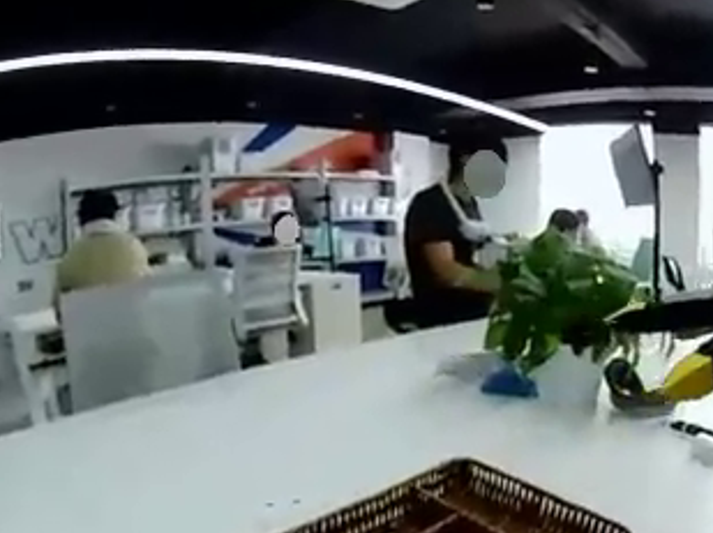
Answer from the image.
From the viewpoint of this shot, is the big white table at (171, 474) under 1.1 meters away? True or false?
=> true
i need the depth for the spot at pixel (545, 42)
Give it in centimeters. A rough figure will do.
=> 394 centimeters
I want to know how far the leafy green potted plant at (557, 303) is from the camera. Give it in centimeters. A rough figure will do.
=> 80 centimeters
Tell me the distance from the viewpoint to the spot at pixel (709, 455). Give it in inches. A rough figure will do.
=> 23 inches
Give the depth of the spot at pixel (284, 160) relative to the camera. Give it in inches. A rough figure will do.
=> 204 inches
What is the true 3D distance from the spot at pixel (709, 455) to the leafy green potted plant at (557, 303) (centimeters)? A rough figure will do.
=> 37 centimeters
